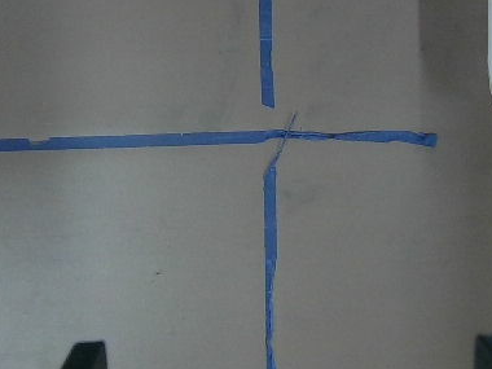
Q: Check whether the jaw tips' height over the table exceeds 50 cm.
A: No.
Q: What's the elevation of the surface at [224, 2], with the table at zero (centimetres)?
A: Its height is 0.0 cm.
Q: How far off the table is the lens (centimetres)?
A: The camera is at 47.6 cm.
